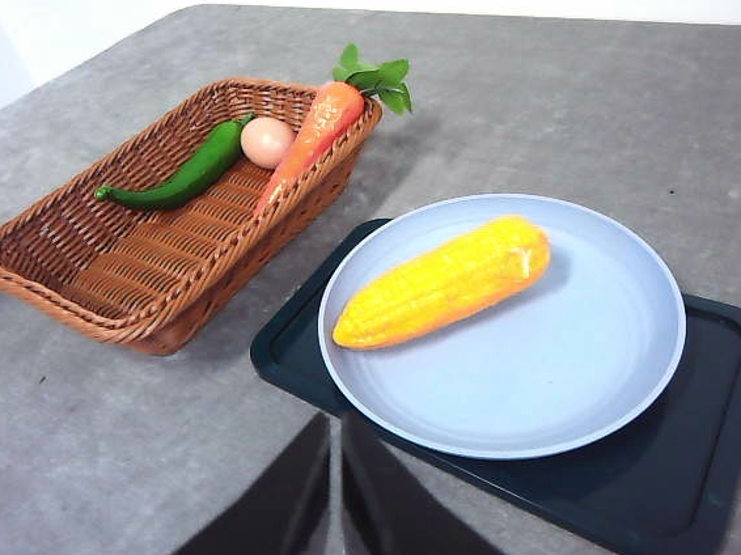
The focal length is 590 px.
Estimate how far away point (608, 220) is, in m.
0.36
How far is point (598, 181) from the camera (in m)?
0.45
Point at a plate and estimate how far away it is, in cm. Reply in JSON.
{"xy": [564, 360], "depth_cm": 32.8}
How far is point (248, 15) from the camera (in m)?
0.88
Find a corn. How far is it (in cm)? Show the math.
Pixel: (447, 283)
Endpoints: (334, 336), (546, 237)
Size in the image = √((546 - 334)² + (336 - 237)²) = 234 px
Real size ≈ 13.5 cm
Distance = focal length × real size / size in the image = 590 × 13.5 / 234 = 34.0 cm
